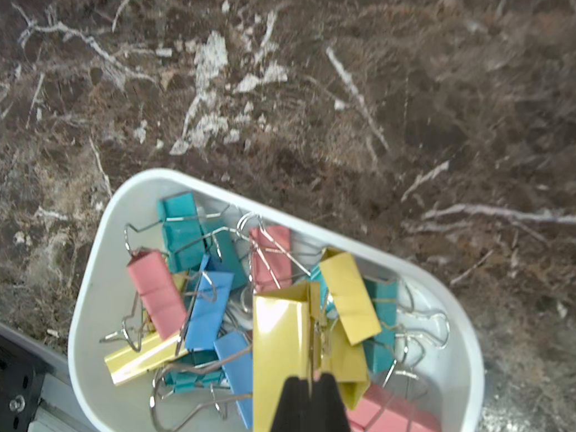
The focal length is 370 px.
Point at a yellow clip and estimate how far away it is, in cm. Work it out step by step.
Position in the image: (341, 273)
Edges: (334, 256), (366, 338)
Apparent span = √((366 − 334)² + (338 − 256)²) = 88 px
Physical span ≈ 4.9 cm
Depth = focal length × physical span / apparent span = 370 × 4.9 / 88 = 20.6 cm
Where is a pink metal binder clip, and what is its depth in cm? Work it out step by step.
Position in the image: (148, 271)
Edges: (139, 251), (177, 332)
Apparent span = √((177 − 139)² + (332 − 251)²) = 89 px
Physical span ≈ 5.4 cm
Depth = focal length × physical span / apparent span = 370 × 5.4 / 89 = 22.4 cm
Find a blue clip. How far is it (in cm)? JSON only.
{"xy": [230, 343], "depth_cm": 23.4}
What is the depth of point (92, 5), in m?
0.371
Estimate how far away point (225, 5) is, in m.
0.316
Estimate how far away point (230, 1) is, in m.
0.315
